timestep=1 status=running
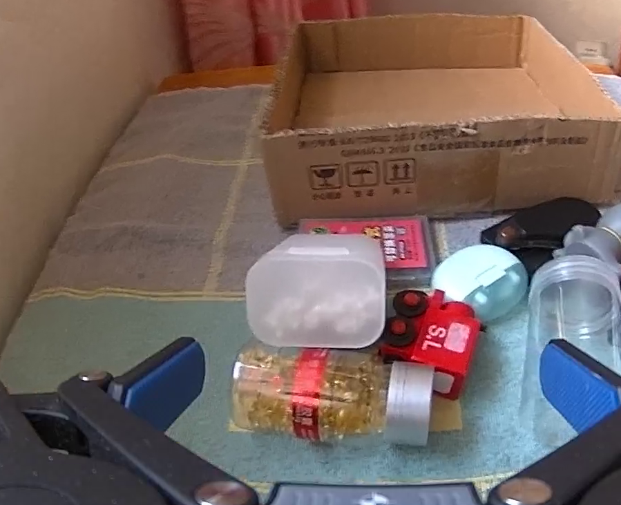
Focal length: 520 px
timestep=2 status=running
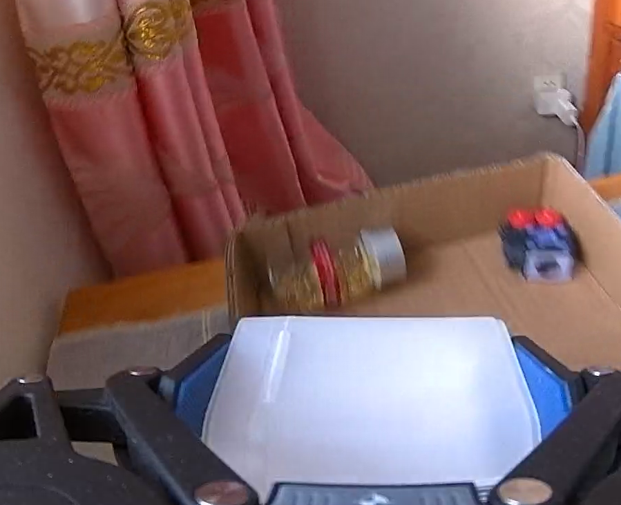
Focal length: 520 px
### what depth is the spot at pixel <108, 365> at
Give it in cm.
35.2

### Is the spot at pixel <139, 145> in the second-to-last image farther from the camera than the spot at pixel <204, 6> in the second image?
No.

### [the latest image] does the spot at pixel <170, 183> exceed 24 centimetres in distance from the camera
Yes.

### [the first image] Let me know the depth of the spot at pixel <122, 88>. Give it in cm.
50.0

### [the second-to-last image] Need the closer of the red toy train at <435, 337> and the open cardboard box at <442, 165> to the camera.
red toy train

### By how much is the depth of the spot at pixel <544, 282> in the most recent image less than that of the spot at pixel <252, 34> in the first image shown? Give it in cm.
30.0

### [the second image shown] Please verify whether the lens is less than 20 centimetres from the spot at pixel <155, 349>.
No.

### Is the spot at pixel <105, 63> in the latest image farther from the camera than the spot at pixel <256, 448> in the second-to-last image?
Yes.

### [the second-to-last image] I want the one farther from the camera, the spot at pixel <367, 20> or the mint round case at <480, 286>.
spot at pixel <367, 20>

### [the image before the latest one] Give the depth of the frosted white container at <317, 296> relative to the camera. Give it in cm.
23.9

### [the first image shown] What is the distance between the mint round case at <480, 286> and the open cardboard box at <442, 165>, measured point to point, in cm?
8.5

